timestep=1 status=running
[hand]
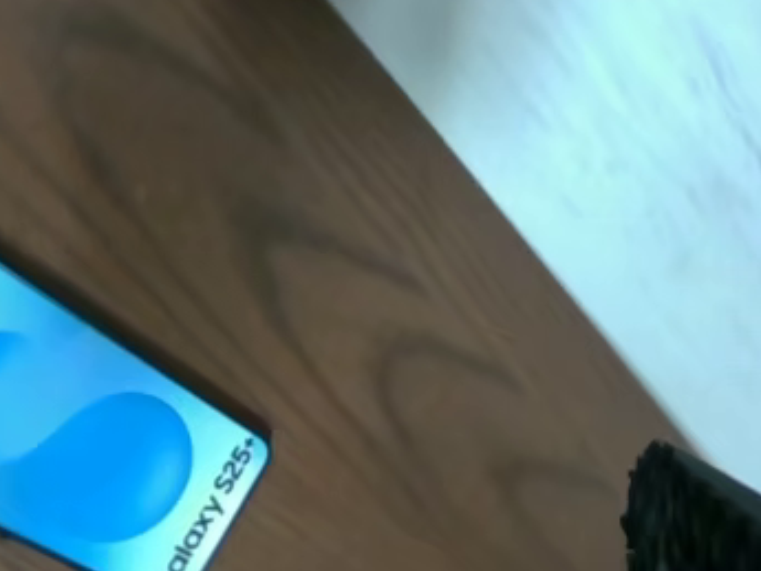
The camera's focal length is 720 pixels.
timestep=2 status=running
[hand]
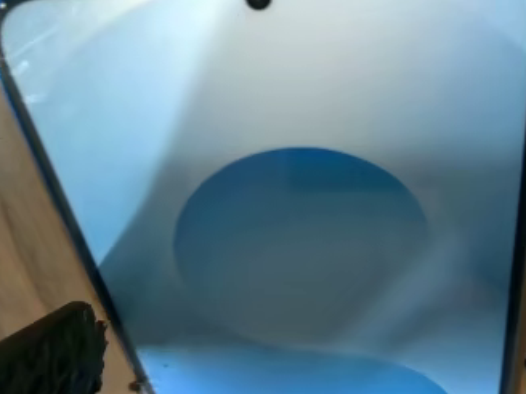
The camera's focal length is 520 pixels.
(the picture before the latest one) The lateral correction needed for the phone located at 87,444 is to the left.
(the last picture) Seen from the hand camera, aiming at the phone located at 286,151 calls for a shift up.
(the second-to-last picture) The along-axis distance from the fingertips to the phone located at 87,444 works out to 4.9 inches.
